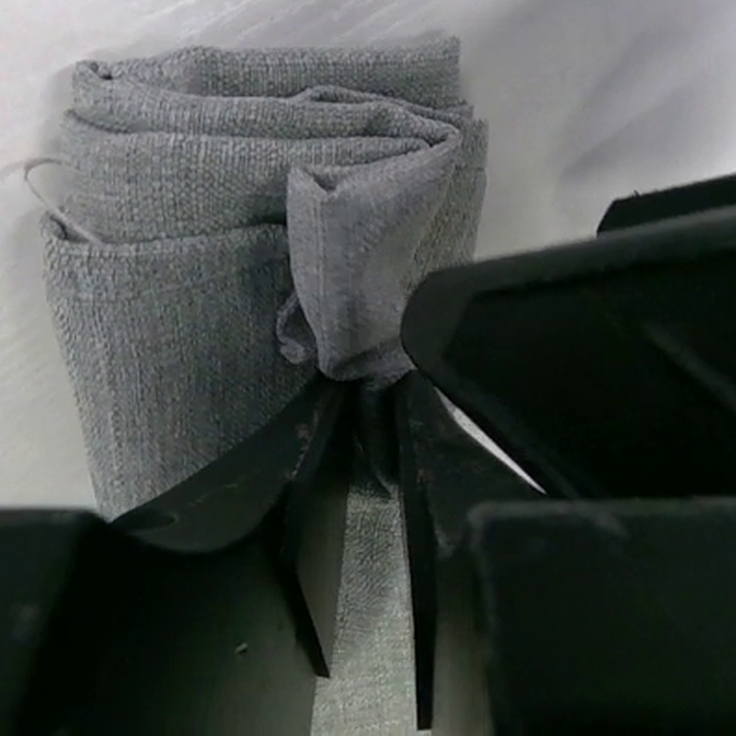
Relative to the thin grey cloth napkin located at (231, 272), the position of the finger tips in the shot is lower.
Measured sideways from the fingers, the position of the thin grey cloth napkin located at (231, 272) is 2.4cm to the left.
